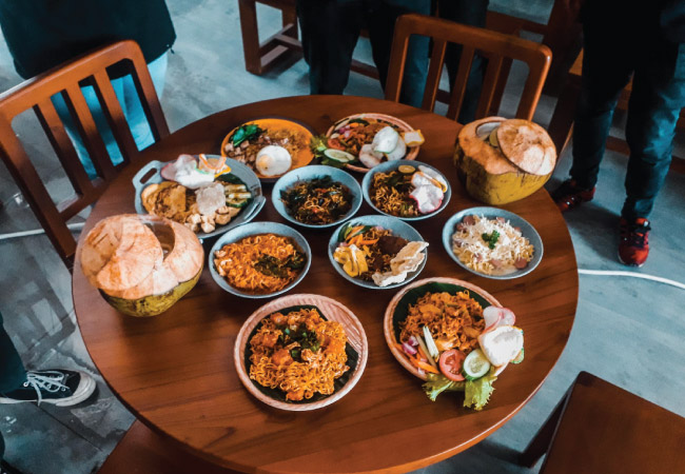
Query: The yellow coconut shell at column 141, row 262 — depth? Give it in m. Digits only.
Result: 1.064
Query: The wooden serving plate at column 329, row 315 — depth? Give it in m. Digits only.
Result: 1.164
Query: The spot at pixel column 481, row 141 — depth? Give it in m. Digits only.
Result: 1.290
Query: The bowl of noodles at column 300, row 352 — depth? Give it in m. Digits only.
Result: 1.085
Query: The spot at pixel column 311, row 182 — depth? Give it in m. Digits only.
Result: 1.376
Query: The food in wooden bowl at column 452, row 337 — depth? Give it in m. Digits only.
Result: 1.112
